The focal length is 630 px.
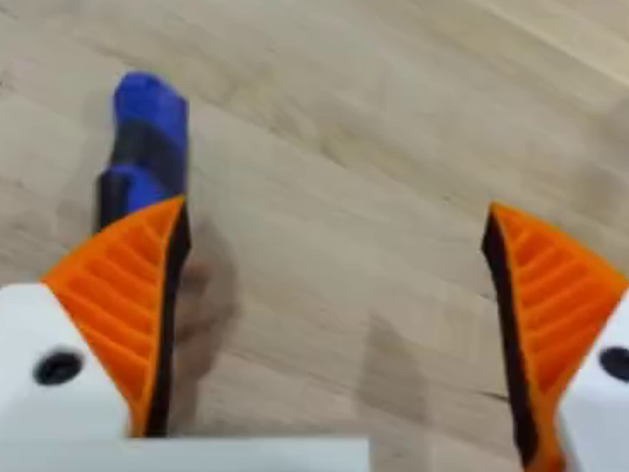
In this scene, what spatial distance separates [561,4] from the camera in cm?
29.5

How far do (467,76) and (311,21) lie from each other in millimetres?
88

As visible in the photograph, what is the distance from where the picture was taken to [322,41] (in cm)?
27.3

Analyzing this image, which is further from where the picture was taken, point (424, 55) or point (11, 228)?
point (424, 55)

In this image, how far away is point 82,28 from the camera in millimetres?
241

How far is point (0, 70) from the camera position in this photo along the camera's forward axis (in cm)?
24.3

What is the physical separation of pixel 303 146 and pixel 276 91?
1.14 inches

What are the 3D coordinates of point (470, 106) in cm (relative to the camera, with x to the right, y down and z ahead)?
(8.0, -6.6, 31.7)

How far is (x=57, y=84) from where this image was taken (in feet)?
0.825

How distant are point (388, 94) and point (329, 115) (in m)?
0.031

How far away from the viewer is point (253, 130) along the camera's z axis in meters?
0.285

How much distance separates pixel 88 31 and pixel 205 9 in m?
0.047

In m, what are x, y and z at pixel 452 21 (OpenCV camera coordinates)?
(0.064, -0.100, 0.285)

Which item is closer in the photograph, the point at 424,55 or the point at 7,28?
the point at 7,28

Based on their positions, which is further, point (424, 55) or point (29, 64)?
point (424, 55)

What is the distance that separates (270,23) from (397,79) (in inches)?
2.72

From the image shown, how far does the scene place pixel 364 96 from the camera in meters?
0.295

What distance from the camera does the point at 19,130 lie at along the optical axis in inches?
9.87

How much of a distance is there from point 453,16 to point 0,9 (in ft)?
0.620

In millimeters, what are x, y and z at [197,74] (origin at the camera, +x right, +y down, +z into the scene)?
(-50, -70, 266)

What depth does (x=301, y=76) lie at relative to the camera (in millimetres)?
280
